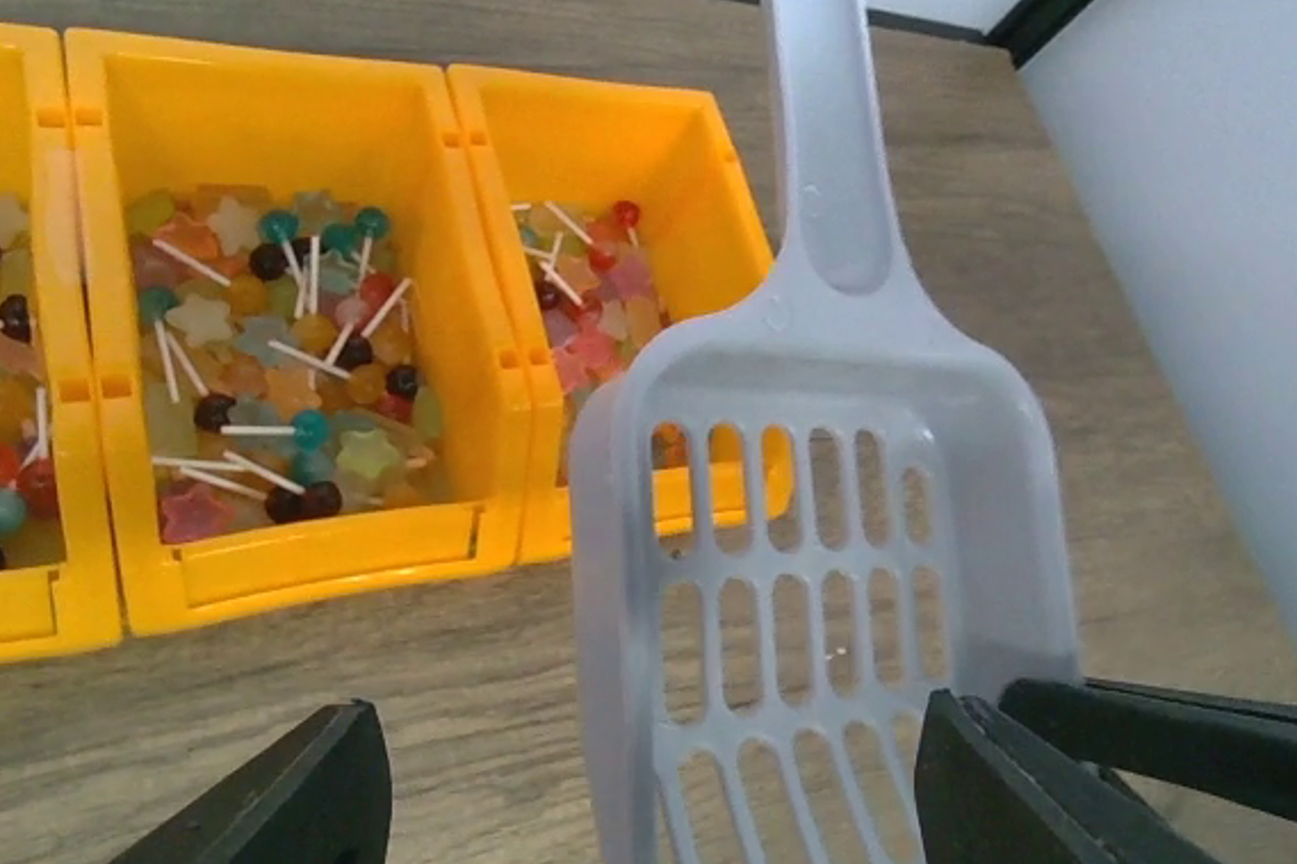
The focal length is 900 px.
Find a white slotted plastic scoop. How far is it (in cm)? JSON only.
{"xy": [839, 349], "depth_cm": 14.1}
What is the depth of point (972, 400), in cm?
15.9
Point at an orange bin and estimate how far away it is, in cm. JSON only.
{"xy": [172, 112], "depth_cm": 30.0}
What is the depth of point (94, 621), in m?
0.247
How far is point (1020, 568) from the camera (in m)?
0.153
